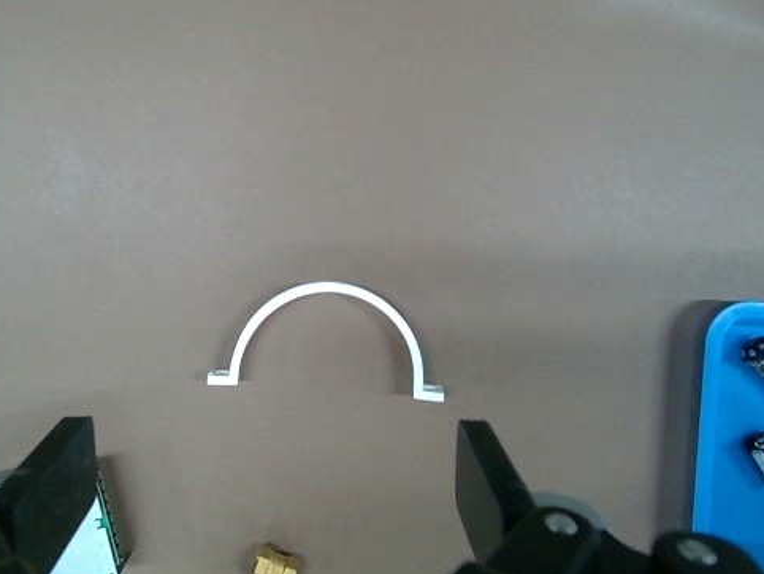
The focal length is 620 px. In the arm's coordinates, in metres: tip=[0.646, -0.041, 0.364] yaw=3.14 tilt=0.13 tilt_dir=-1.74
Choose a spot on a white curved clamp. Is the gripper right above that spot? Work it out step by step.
White curved clamp: pixel (427, 392)
Going straight down, the gripper lands at: (295, 309)
Gap right in the image ≈ 0.108 m
Gap up in the image ≈ -0.069 m
Image right, in the arm's axes = (cos(yaw), sin(yaw)) = (cos(3.14), sin(3.14)) = (-1.000, 0.002)
Image up, in the arm's axes = (-sin(yaw), cos(yaw)) = (-0.002, -1.000)
Move = gap right × image right + gap up × image up = 0.108 × (-1.000, 0.002) + (-0.069) × (-0.002, -1.000) = (-0.108, 0.069) m
New position = tip + move = (0.646, -0.041) + (-0.108, 0.069) = (0.538, 0.028) m
Distance to move = √((-0.108)² + 0.069²) = 0.128 m
Lined up (within 0.02 m)? 0.128 ≥ 0.02, so no
